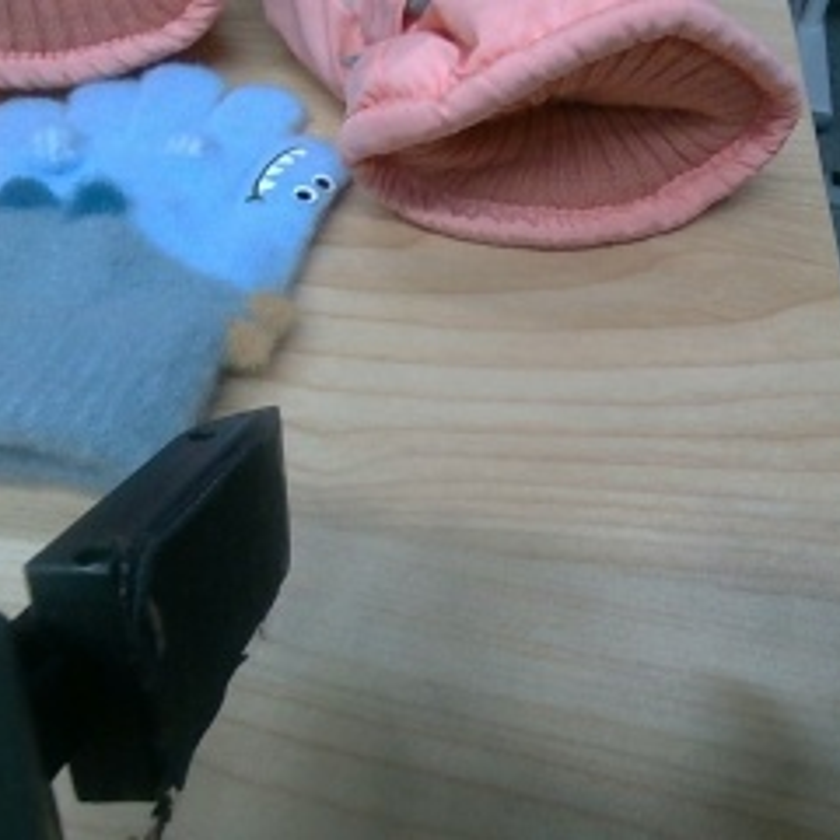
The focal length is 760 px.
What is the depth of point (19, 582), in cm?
12.0
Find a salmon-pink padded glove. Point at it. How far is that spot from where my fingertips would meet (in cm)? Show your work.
Where the fingertips would meet: pixel (569, 463), depth ≈ 11.2 cm
Salmon-pink padded glove: pixel (558, 120), depth ≈ 17.4 cm
Ahead = object depth - fingertip depth = 17.4 - 11.2 = 6.2 cm
Right of the fingertips ≈ 0.2 cm
Down from the fingertips ≈ -7.5 cm
Total distance = √(ahead² + right² + down²) = √(6.2² + 0.2² + (-7.5)²) = 9.7 cm
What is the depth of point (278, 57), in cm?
22.3
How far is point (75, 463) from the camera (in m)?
0.123
